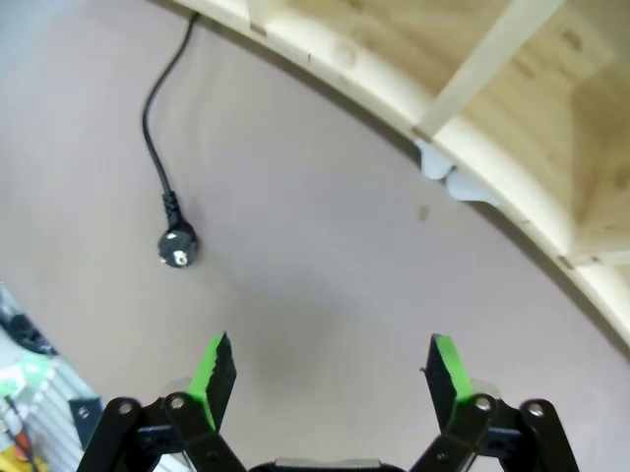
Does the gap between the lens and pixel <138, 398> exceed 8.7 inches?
Yes

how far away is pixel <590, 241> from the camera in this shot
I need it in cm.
It's roughly 26.3 centimeters from the lens.

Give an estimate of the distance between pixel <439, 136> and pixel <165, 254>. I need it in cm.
The distance is about 26.0 centimeters.

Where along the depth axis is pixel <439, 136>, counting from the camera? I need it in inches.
It's roughly 11.2 inches from the lens.

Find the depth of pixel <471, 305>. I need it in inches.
Roughly 13.4 inches from the viewpoint.

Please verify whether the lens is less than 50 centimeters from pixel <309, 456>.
Yes

